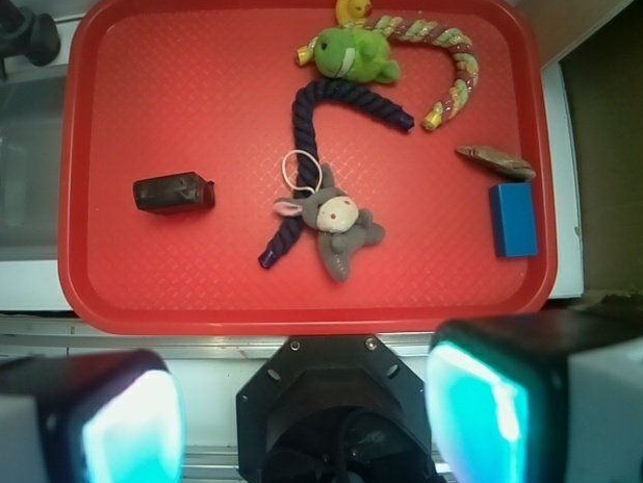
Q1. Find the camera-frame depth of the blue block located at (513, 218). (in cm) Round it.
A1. about 29 cm

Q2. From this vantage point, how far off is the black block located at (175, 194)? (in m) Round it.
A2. about 0.24 m

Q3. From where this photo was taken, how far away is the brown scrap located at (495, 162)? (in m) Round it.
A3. about 0.29 m

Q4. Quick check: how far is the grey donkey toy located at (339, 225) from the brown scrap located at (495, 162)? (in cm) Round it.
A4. about 15 cm

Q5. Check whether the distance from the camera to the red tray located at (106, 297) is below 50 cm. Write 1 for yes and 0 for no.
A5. 1

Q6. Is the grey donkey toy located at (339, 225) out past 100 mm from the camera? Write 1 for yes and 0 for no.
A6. 1

